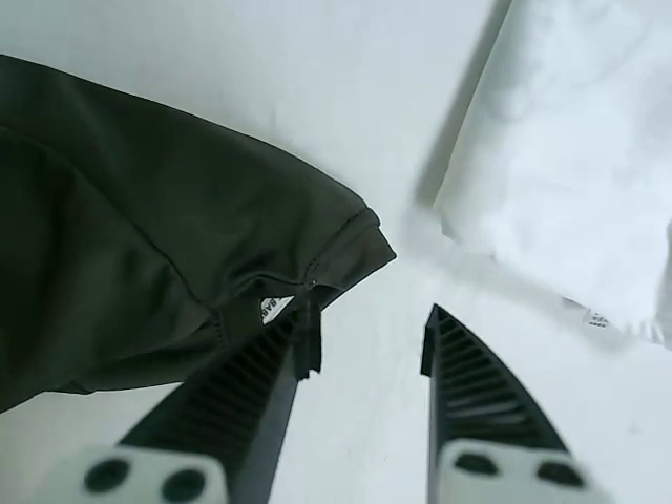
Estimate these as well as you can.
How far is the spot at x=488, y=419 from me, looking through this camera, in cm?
8.8 centimeters
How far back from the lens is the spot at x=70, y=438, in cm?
22.8 centimeters
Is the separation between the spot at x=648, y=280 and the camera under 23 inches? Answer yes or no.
yes
